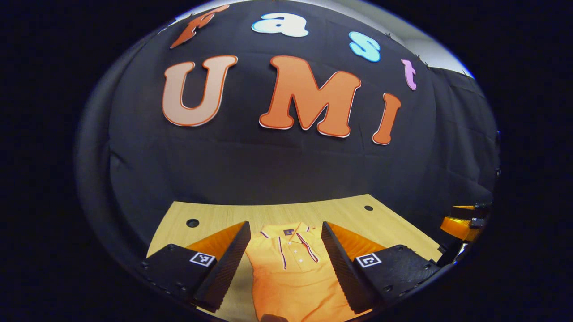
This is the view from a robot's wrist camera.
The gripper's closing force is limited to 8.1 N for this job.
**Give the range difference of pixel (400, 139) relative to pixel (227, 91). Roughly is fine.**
29cm

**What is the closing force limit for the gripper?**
The closing force is limited to 8.1 N.

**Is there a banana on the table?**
No, there's no banana in view.

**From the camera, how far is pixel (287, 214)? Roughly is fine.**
61cm

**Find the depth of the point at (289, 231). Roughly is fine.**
50cm

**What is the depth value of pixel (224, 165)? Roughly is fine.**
51cm

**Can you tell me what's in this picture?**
A fisheye view shows an orange-yellow polo shirt lying on a light wooden table between two gripper jaws, with a dark curtain behind it bearing large letters that read "Fast UMI".

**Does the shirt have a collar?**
Yes, the shirt has a collar.

